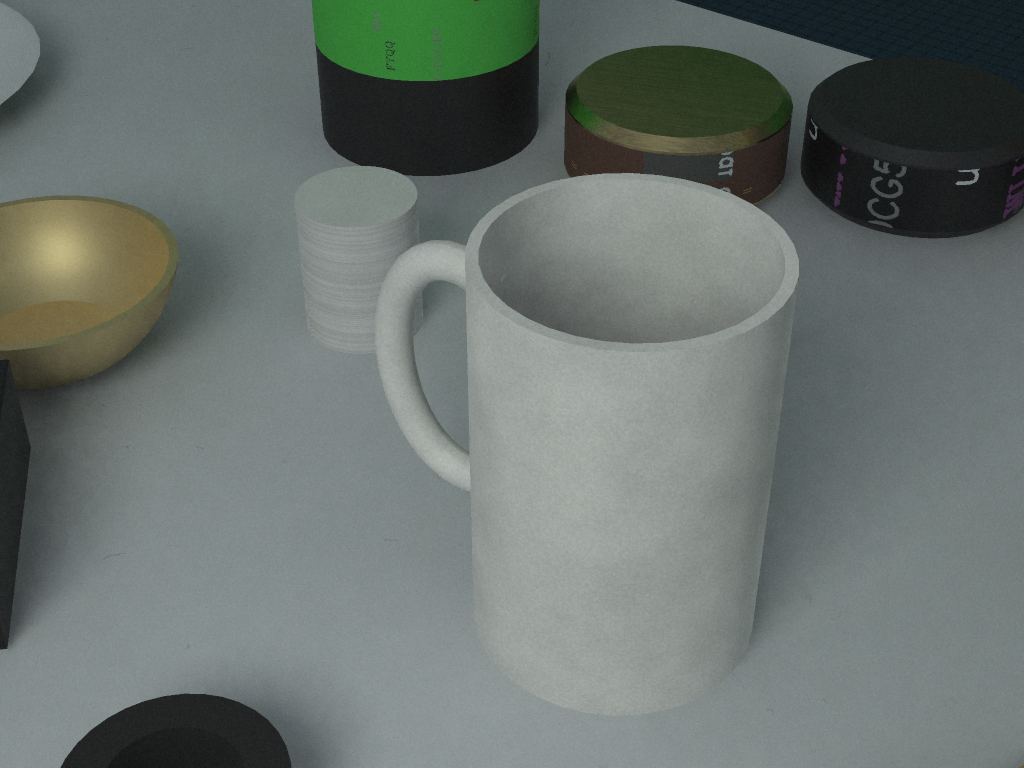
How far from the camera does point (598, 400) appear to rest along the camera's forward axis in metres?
0.315

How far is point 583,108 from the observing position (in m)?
0.558

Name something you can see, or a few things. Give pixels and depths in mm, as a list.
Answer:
- cylinder (352, 249): 470 mm

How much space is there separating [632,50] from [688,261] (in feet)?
0.806

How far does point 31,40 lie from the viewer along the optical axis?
0.647 metres

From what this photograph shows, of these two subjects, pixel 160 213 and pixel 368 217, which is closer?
pixel 368 217

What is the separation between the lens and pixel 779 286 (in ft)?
1.120

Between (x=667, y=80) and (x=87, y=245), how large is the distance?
22.2 cm

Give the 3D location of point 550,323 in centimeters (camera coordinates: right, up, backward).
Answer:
(1.0, 1.5, -38.3)

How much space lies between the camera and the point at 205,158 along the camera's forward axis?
599 millimetres

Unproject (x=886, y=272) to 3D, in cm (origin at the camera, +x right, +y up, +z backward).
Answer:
(13.1, 3.9, -53.2)

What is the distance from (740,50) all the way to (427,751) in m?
0.411

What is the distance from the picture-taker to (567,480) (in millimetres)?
331

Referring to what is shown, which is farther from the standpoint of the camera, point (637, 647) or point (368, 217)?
point (368, 217)

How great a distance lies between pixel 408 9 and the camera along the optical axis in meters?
0.547

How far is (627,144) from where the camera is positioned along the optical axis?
21.34 inches

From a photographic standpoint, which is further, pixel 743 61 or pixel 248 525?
pixel 743 61

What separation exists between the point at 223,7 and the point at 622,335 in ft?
1.314
